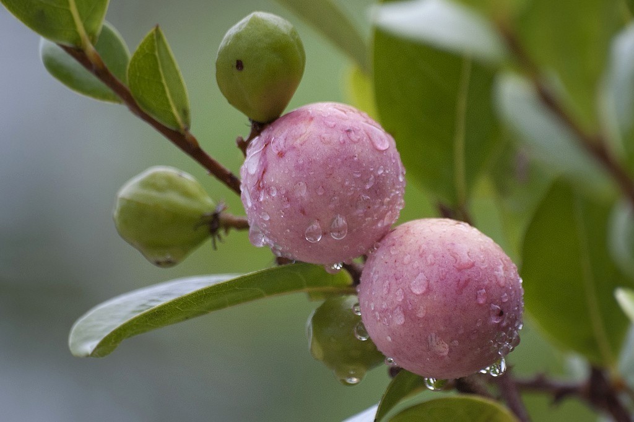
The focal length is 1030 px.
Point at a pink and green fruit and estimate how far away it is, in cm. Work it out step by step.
Position in the image: (321, 184)
Edges: (249, 233), (394, 140)
Size in pixels = sqrt((394 - 249)^2 + (233 - 140)^2) = 172 px
Physical size: about 2.5 cm
Depth = focal length * physical size / size in pixels = 1030 * 2.5 / 172 = 15.0 cm
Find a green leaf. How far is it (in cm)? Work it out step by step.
Position in the image: (190, 304)
Edges: (70, 332), (344, 271)
Size in pixels = sqrt((344 - 70)^2 + (332 - 271)^2) = 281 px
Physical size: about 4.5 cm
Depth = focal length * physical size / size in pixels = 1030 * 4.5 / 281 = 16.5 cm
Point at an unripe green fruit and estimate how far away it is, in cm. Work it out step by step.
Position in the image: (260, 65)
Edges: (255, 121), (266, 13)
Size in pixels = sqrt((266 - 255)^2 + (121 - 13)^2) = 109 px
Physical size: about 1.7 cm
Depth = focal length * physical size / size in pixels = 1030 * 1.7 / 109 = 16.1 cm
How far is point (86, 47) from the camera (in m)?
0.170
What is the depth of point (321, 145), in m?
0.150
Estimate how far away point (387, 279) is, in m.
0.150
